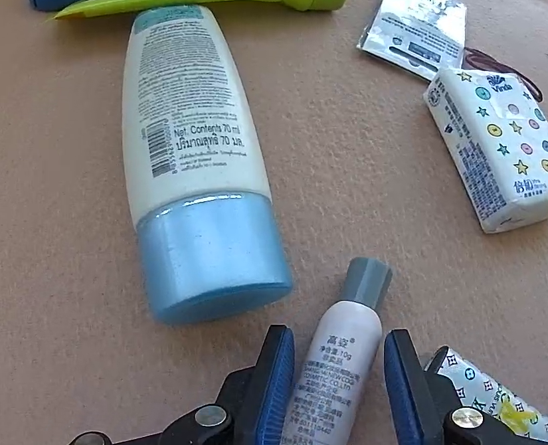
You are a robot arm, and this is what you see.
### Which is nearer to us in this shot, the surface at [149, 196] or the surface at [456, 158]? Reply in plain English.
Between the surface at [149, 196] and the surface at [456, 158], the lens is nearest to the surface at [149, 196].

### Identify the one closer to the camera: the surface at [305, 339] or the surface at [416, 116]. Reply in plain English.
In the comparison between the surface at [305, 339] and the surface at [416, 116], the closer to the camera is the surface at [305, 339].

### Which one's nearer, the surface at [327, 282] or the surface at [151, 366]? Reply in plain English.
Comparing the surface at [327, 282] with the surface at [151, 366], the nearer to the camera is the surface at [151, 366].

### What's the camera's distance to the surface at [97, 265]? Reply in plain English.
The range from the camera to the surface at [97, 265] is 13.3 centimeters.

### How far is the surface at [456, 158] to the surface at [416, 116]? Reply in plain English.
Straight-line distance, the surface at [456, 158] to the surface at [416, 116]: 3.0 centimeters.

